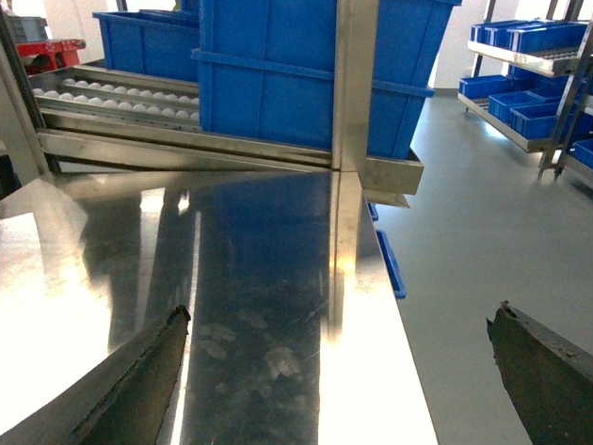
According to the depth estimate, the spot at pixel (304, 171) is 76 centimetres from the camera.
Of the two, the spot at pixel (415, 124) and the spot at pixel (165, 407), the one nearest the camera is the spot at pixel (165, 407).
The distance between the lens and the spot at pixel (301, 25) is 70 centimetres.
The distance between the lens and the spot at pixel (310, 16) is 69 centimetres.
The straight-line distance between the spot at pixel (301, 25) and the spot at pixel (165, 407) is 74 centimetres.
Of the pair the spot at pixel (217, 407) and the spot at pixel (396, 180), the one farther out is the spot at pixel (396, 180).
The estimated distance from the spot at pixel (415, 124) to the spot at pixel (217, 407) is 67 centimetres.
